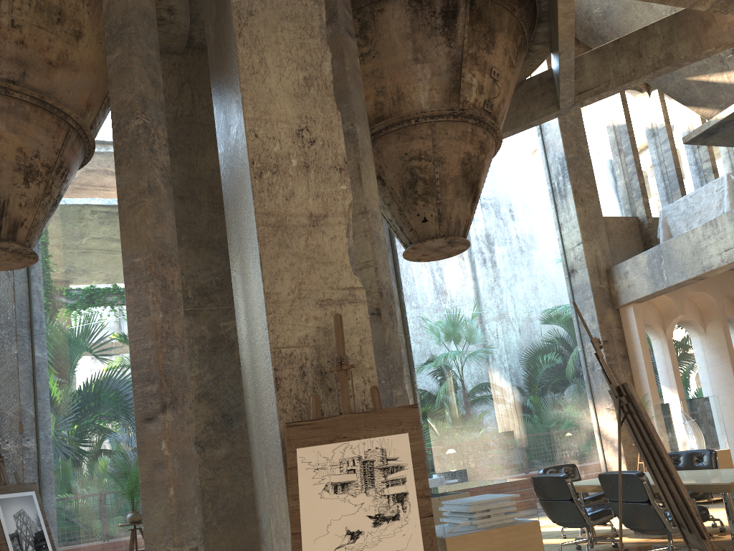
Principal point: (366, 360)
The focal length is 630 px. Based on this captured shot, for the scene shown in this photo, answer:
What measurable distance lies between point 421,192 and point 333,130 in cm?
328

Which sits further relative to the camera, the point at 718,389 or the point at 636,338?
the point at 718,389

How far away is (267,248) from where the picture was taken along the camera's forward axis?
3.69 metres

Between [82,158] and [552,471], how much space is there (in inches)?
260

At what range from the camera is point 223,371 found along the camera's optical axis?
7105mm

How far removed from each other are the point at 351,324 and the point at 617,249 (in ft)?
30.3

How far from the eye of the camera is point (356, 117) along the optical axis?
18.8 ft

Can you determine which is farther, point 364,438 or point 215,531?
point 215,531

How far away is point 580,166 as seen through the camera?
37.7 ft

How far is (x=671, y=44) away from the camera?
8035mm

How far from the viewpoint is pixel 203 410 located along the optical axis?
706 cm

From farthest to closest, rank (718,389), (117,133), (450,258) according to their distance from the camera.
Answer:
1. (450,258)
2. (718,389)
3. (117,133)

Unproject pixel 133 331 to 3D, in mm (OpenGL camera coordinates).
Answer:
(-1808, 230, -4882)

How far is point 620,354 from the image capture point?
35.9 feet

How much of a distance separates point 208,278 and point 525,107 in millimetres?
5240

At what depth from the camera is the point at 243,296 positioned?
4.29m

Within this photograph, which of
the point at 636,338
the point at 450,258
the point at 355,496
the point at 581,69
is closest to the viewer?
the point at 355,496

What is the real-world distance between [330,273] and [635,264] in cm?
831

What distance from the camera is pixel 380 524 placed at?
3.00m

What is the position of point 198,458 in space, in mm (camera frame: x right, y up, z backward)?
(-1878, -1086, -7036)

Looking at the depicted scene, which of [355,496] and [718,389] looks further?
[718,389]

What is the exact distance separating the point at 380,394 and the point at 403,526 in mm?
2438

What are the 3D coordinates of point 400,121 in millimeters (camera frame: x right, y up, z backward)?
(366, 2622, -6912)
